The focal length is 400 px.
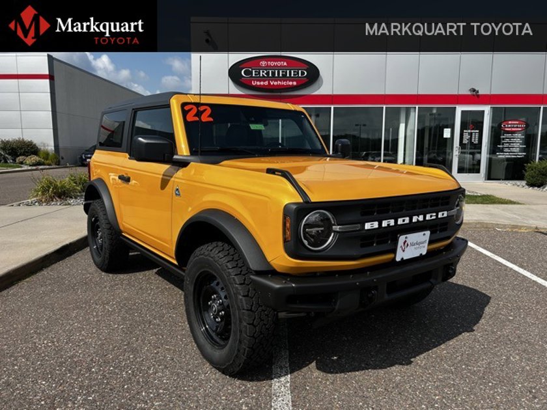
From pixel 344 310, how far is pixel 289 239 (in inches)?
21.5

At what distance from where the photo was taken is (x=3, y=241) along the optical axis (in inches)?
231

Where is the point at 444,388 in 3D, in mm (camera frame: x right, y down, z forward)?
(1088, 1167, 2529)

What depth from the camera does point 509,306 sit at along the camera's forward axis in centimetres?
383

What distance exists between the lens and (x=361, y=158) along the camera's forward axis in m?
13.9

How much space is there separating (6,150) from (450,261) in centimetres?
2915

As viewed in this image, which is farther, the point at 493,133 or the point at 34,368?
the point at 493,133

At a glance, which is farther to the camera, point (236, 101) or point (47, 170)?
point (47, 170)

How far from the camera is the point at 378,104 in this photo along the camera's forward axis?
554 inches

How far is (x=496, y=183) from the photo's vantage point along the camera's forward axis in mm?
14203

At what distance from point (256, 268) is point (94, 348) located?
161 cm

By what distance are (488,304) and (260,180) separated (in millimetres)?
2863

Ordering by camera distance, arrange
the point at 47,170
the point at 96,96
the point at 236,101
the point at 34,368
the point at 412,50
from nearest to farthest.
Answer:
1. the point at 34,368
2. the point at 236,101
3. the point at 412,50
4. the point at 47,170
5. the point at 96,96

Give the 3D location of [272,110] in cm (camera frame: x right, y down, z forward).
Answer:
(-1, -94, 397)

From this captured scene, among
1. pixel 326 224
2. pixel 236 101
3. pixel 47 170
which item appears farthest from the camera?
pixel 47 170

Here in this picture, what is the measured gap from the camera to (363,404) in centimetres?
237

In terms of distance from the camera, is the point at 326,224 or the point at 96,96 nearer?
the point at 326,224

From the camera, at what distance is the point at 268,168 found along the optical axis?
2.53 meters

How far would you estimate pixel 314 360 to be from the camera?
2.87 m

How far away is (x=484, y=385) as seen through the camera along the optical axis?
2.56m

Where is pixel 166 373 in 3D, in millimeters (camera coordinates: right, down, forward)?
(-722, 1139, 2678)

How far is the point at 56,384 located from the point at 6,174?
20.9 metres

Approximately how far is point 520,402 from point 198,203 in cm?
240
